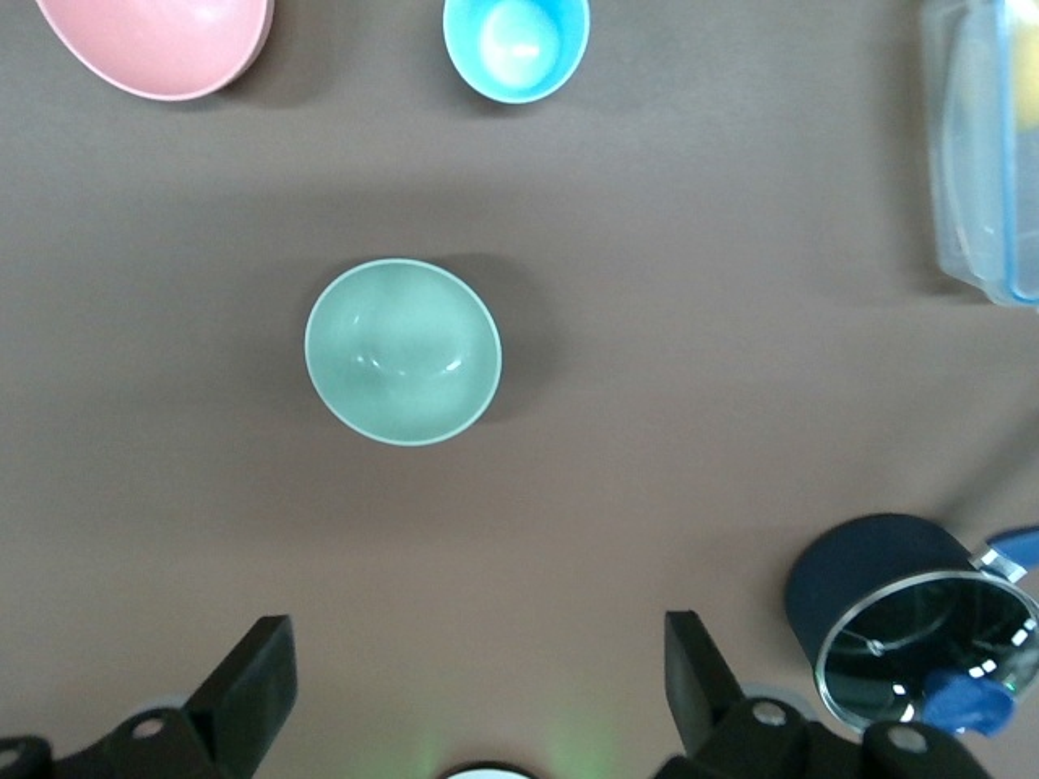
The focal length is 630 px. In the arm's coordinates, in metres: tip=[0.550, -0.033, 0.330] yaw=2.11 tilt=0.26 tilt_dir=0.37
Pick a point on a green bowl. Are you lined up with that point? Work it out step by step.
Green bowl: pixel (401, 344)
Going straight down, the gripper lands at: (523, 310)
Gap right in the picture ≈ -0.091 m
Gap up in the picture ≈ -0.023 m
Picture right, in the arm's axes = (cos(yaw), sin(yaw)) = (cos(2.11), sin(2.11)) = (-0.513, 0.858)
Picture up, in the arm's axes = (-sin(yaw), cos(yaw)) = (-0.858, -0.513)
Move = gap right × picture right + gap up × picture up = -0.091 × (-0.513, 0.858) + (-0.023) × (-0.858, -0.513) = (0.066, -0.066) m
Goal = tip + move = (0.550, -0.033) + (0.066, -0.066) = (0.616, -0.099) m
Length of the move = √(0.066² + (-0.066)²) = 0.093 m
Lined up (within 0.02 m)? 0.093 ≥ 0.02, so no
